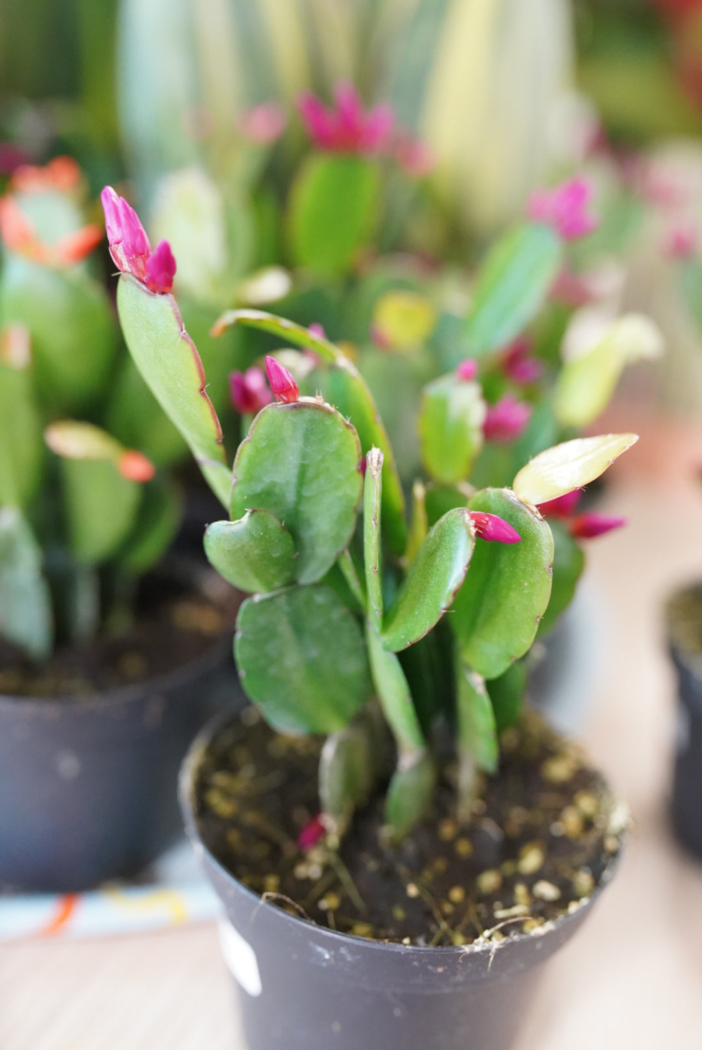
Operator: the black plastic pot rim at x=345, y=937, width
Give it in centimetres. Reply in plain English.
Robot: 5.9 centimetres, roughly.
Operator: Any idea how far the green flat leaf segment at x=345, y=400 is from the rounded green leaf pad at x=504, y=587 in centimetres? Reply in plain English.
Robot: Just about 3.7 centimetres.
Operator: Please tell me the depth of the rounded green leaf pad at x=504, y=587 as seen from the camera. Give it in centimetres. Reply in plain English.
Robot: Maybe 18.7 centimetres.
Operator: length the rounded green leaf pad at x=504, y=587 please
Give it in centimetres. Reply in plain English.
Robot: Roughly 2.5 centimetres.
